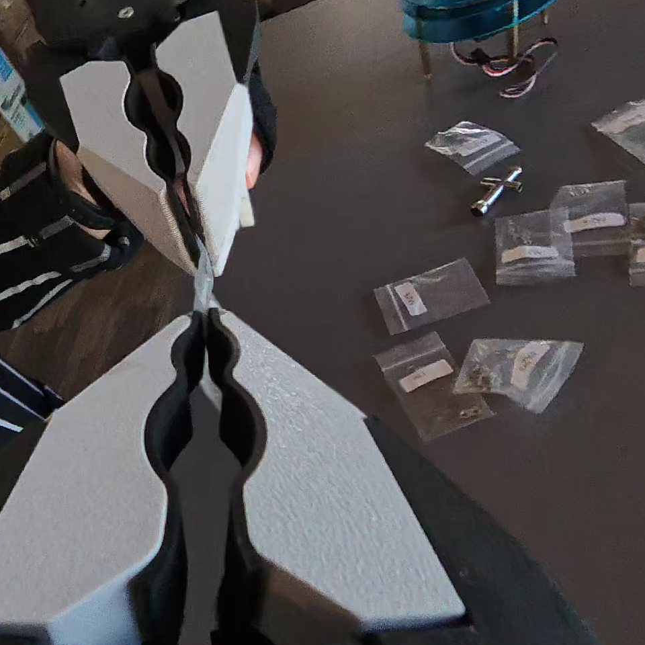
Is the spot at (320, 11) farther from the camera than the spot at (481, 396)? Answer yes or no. Yes
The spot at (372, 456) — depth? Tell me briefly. Maybe 8.9 centimetres.
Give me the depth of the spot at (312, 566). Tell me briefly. About 6.9 centimetres from the camera.
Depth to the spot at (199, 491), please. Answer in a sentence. The spot at (199, 491) sits about 32.2 centimetres away.
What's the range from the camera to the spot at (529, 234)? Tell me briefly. 38.4 centimetres or so.
